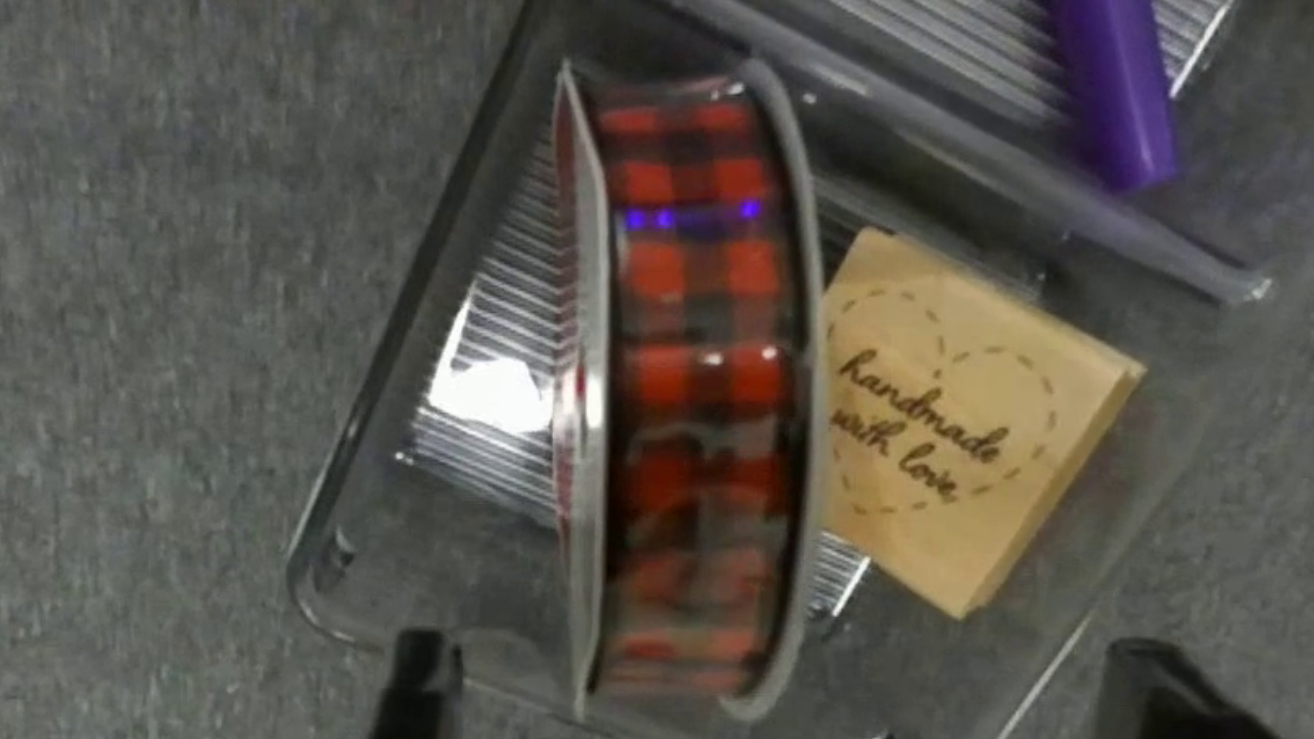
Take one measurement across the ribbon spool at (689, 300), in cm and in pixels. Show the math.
True size ≈ 7.6 cm
Endpoints: (688, 82), (691, 696)
Apparent size = √((691 - 688)² + (696 - 82)²) = 614 px
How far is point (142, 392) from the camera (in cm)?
24.0
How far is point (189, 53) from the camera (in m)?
0.214
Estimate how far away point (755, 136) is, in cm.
13.7
